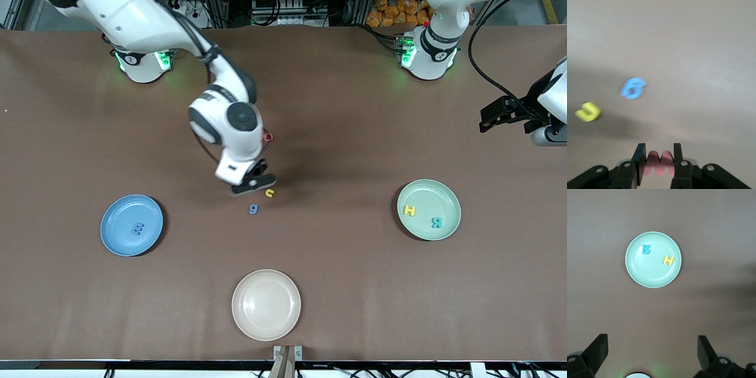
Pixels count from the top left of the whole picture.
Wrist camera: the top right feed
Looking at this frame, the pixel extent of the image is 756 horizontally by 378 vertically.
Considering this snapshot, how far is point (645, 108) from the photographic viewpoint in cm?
24.0

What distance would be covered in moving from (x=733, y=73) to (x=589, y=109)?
231 mm

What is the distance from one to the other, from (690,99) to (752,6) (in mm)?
179

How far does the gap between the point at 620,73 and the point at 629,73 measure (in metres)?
0.013

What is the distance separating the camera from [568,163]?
241 mm

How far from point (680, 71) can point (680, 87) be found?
0.026 meters

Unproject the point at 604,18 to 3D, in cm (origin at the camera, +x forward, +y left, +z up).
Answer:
(22.0, 8.1, 10.8)

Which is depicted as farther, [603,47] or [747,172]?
[747,172]

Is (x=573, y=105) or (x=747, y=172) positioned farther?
(x=747, y=172)

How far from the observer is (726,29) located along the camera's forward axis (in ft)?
0.772

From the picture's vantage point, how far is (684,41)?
23.3cm

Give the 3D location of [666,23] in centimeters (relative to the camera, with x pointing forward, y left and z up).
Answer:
(22.7, -0.8, 10.7)

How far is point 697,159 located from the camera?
0.259 m

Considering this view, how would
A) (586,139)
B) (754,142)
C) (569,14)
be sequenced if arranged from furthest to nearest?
(754,142) → (586,139) → (569,14)

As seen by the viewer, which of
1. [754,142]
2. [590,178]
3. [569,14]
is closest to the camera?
[590,178]

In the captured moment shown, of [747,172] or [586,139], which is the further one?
[747,172]

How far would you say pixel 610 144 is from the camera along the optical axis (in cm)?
24.3

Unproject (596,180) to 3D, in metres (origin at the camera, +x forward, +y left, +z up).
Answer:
(0.101, 0.043, -0.056)

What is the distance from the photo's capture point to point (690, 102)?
0.245 m

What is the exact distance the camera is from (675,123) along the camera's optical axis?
247mm

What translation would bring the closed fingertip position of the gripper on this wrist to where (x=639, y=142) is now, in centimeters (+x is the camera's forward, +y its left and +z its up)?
(8.2, 3.3, -1.7)

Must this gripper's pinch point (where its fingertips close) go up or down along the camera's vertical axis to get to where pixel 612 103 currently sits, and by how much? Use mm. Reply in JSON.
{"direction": "up", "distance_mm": 47}

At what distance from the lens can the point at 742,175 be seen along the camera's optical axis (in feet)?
0.885

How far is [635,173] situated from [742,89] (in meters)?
0.220

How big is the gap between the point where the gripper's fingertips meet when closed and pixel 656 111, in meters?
0.086

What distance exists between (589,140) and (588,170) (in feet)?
0.466

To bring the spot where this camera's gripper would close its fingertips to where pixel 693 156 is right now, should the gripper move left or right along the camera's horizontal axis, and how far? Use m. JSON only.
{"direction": "right", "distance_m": 0.056}
